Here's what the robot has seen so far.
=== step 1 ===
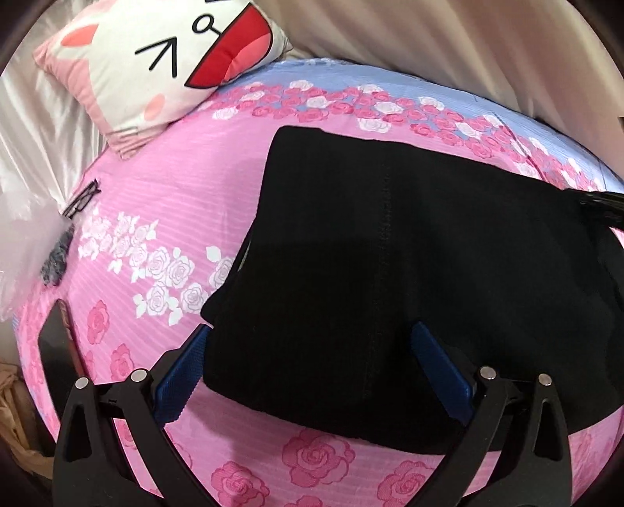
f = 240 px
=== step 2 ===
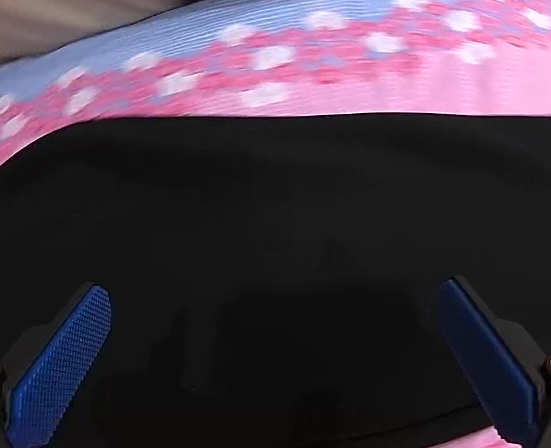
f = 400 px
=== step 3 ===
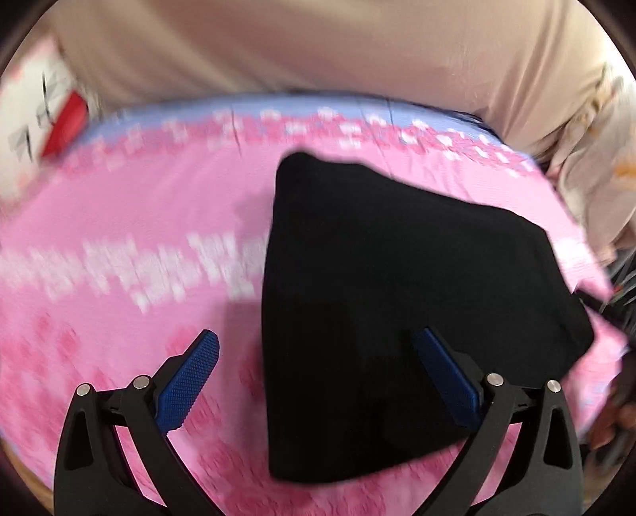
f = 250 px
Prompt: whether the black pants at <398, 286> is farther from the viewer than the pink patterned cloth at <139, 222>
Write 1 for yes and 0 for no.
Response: 0

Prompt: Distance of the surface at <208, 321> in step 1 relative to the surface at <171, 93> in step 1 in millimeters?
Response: 333

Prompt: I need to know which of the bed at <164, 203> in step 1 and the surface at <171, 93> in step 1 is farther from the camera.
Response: surface at <171, 93> in step 1

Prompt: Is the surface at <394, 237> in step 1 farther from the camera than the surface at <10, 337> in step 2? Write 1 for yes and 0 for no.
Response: 0

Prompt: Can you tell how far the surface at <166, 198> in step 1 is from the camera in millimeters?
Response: 199

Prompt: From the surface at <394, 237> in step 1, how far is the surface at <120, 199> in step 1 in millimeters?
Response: 291

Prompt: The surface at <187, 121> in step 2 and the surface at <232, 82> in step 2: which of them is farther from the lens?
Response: surface at <232, 82> in step 2

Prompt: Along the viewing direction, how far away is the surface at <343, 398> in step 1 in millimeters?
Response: 96

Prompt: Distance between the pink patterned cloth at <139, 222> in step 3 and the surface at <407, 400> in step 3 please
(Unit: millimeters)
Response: 284

